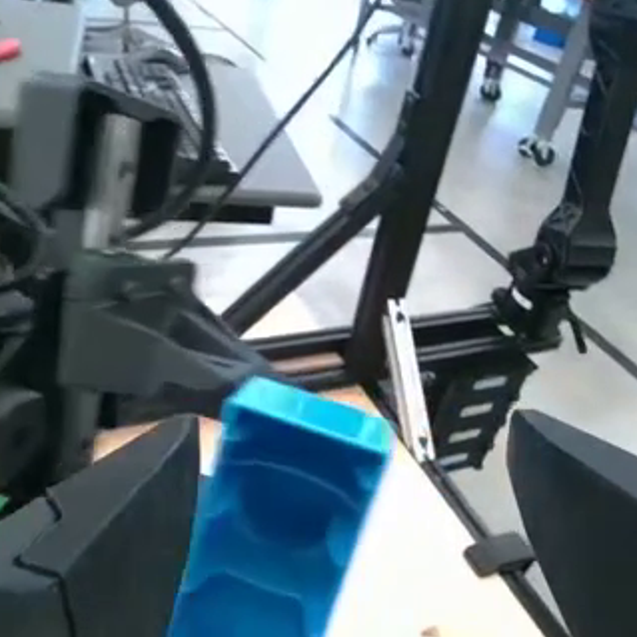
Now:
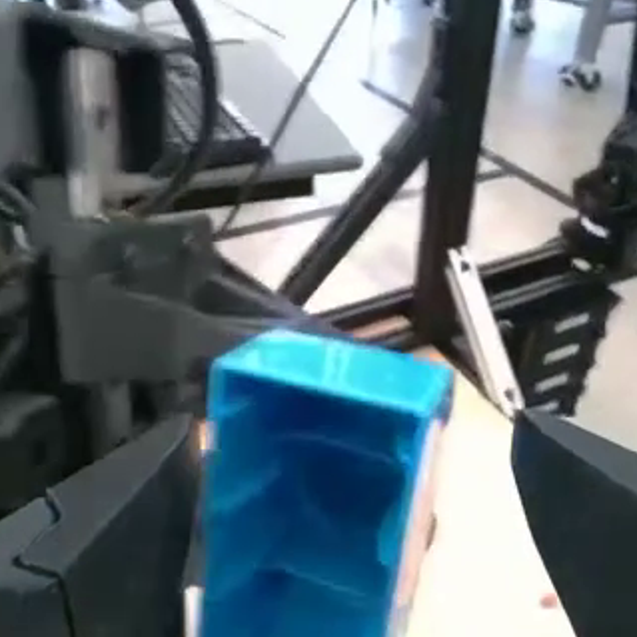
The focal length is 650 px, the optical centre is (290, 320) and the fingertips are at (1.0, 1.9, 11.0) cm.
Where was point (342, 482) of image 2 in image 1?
[293, 507]
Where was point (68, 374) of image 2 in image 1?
[61, 377]
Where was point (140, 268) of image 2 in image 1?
[134, 300]
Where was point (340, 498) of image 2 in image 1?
[288, 520]
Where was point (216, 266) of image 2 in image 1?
[193, 306]
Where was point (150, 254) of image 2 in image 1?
[144, 290]
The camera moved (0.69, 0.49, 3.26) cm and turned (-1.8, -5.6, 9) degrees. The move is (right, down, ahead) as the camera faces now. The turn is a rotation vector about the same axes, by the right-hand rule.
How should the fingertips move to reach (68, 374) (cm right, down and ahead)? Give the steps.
Match in image 1: (61, 377)
Lens distortion: small
With the camera's turn undone = (61, 377) rotated by (1.8, 5.6, -9) degrees = (140, 384)
Shift in x = 140 - 68 = 72 px
Pixels from centre = 140 - 290 = -150 px
Depth = (focal length * move right - pixels from centre * move ahead) / shift = (650 * 0.69 - (-150) * 3.26) / 72 = (448.5 - (-489)) / 72 = 937.5 / 72 = 13.0 cm
Right of the camera = (x - centre x) * depth / focal length = (68 - 290) * 13.0 / 650 = -4.4 cm
Down from the camera = (y - centre y) * depth / focal length = (374 - 320) * 13.0 / 650 = 1.1 cm
Offset = (right, down, depth) - fingertips = (-4.4, 1.1, 13.0) - (1.0, 1.9, 11.0) = (-5.4, -0.8, 2.0) cm
Between the fingers? no
